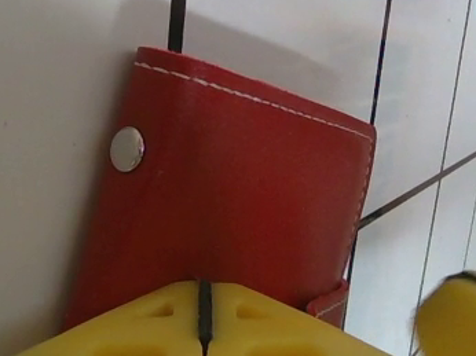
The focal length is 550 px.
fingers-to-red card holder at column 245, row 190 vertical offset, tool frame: Up: 17 mm
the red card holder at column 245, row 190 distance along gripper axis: 12 mm
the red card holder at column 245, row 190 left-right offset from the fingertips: Right: 7 mm
